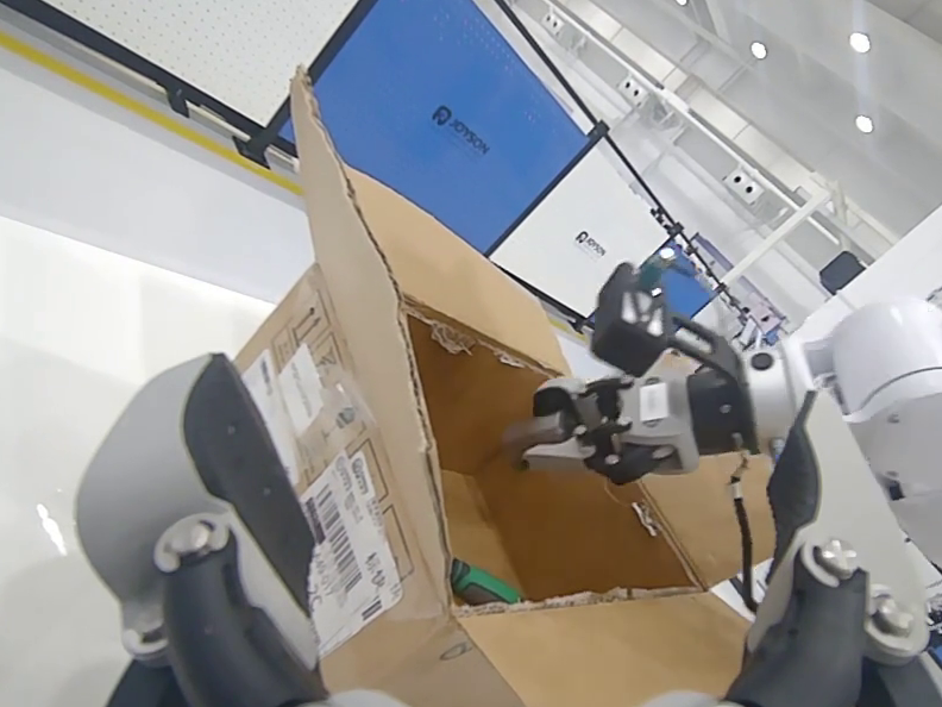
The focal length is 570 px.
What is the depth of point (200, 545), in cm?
8.0
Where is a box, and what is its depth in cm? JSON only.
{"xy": [601, 558], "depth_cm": 50.9}
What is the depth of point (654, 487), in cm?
50.7
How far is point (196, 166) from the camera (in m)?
1.930
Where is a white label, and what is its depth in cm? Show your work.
Location: (352, 580)
Edges: (325, 468), (362, 626)
Size in the image = sqrt((362 - 325)**2 + (626 - 468)**2) = 162 px
True size ~ 7.8 cm
Depth = focal length * true size / size in the image = 570 * 7.8 / 162 = 27.4 cm
